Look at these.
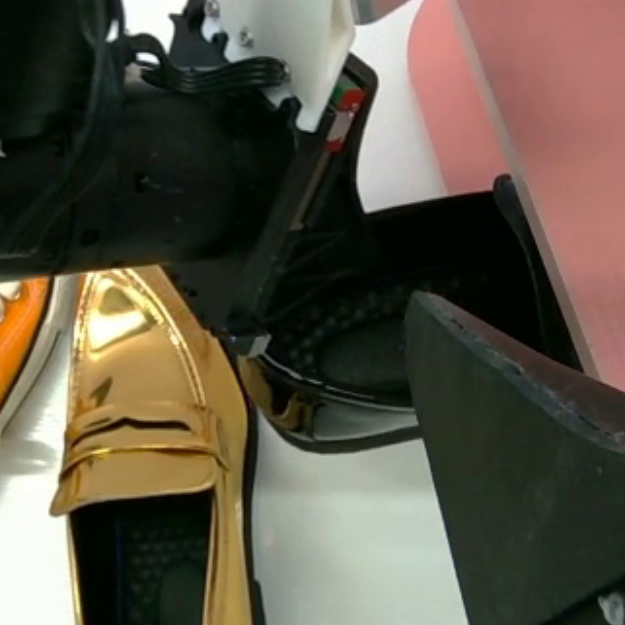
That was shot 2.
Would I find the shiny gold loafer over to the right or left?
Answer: left
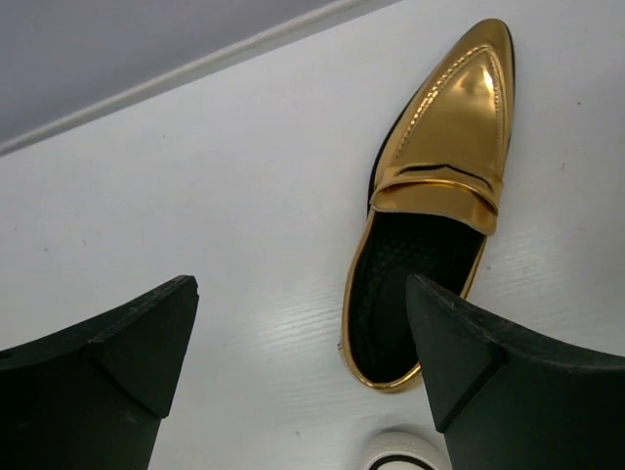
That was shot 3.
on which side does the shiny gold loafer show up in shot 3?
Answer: right
